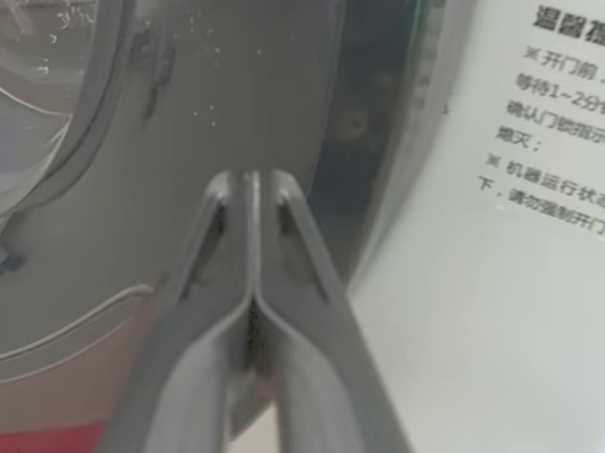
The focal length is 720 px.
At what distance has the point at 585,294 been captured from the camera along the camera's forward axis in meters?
0.17

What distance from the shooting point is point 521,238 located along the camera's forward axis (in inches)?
6.56

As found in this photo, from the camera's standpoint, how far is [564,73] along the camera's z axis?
0.14 meters

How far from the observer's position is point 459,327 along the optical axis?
186 millimetres

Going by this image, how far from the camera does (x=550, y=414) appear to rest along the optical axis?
18.7 centimetres

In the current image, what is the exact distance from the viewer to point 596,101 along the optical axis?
0.14m

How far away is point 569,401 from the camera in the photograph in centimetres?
18.1

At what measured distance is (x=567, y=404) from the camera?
18.2 centimetres
